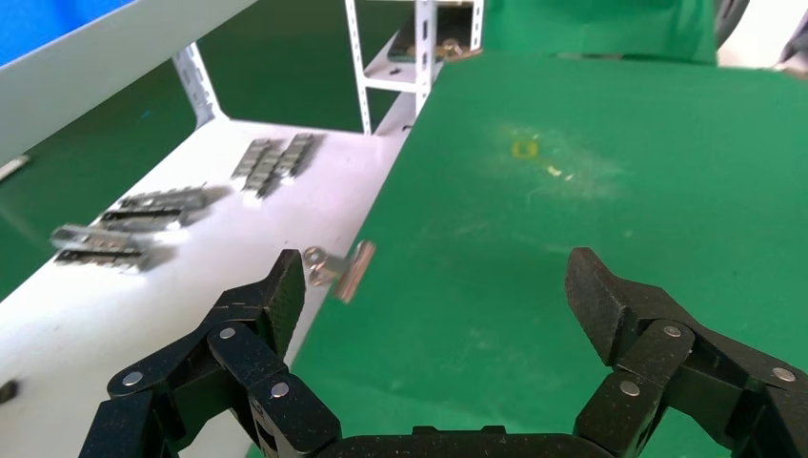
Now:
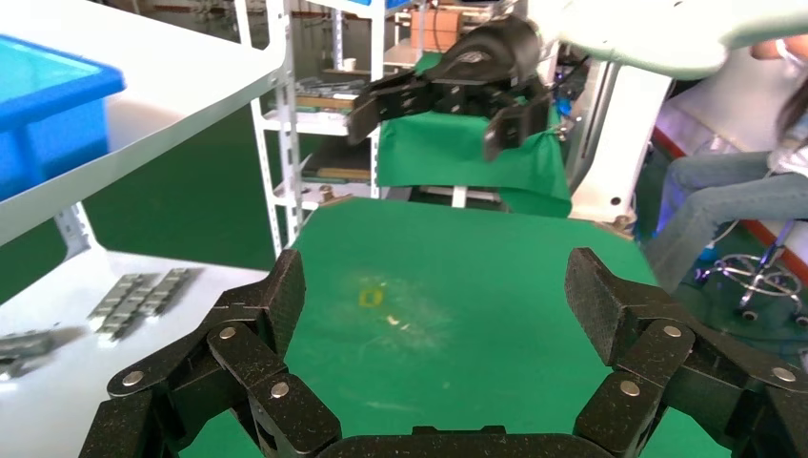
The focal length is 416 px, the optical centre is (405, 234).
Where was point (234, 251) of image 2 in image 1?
hidden
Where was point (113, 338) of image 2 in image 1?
[258, 195]
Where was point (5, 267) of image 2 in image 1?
[125, 159]
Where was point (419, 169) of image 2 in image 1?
[530, 36]
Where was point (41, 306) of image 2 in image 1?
[187, 168]
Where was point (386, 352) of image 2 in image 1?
[554, 201]
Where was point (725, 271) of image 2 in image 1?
out of view
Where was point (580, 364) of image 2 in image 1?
[790, 217]
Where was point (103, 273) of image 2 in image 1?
[233, 139]
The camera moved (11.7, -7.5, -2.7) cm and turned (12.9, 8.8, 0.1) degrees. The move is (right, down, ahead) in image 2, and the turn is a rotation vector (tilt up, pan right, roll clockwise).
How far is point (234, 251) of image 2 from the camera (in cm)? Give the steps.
Match in image 1: hidden, so can't triangulate
Estimated depth ~ 190.1 cm
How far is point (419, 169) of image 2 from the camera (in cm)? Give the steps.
Match in image 1: (530, 36)
Lens distortion: small
Without the rotation = (530, 36) rotated by (-12.9, -8.8, -0.1) degrees = (456, 146)
Parallax in x = 456 - 419 = 37 px
Pixels from centre = 456 - 405 = 51 px
Depth = (focal length * move right - pixels from centre * move ahead) / parallax = (416 * 11.7 - 51 * (-2.7)) / 37 = (4867.2 - (-137.7)) / 37 = 5004.9 / 37 = 135.3 cm
